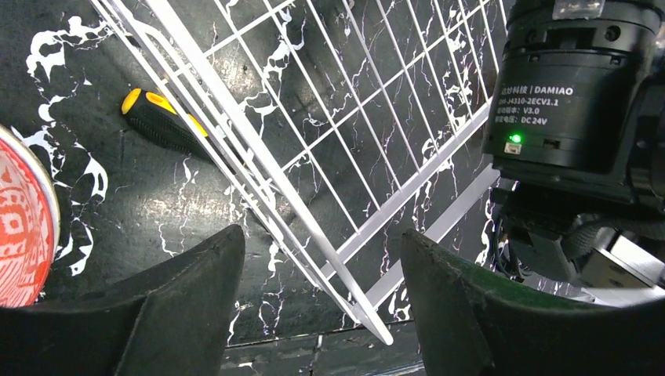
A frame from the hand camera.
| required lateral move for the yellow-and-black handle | Left. |
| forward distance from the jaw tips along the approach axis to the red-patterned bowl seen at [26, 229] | 0.7 cm. |
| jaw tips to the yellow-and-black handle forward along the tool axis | 8.0 cm. |
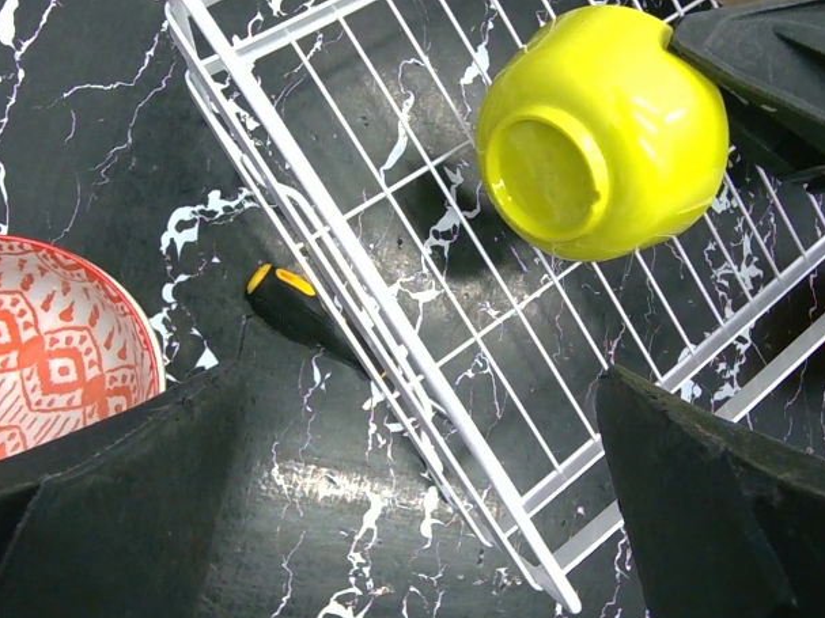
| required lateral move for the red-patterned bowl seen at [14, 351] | Left. |
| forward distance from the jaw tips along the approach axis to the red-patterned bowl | 6.2 cm. |
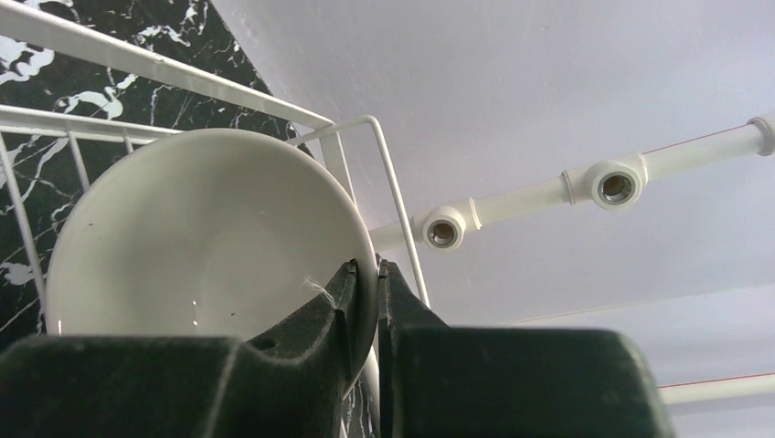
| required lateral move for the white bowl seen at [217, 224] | Left. |
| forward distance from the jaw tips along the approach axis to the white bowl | 2.0 cm. |
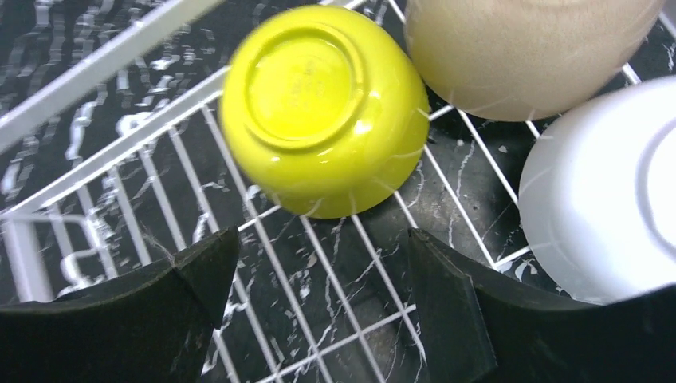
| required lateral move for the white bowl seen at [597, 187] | Right. |
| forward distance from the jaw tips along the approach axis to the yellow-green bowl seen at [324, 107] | 4.2 cm. |
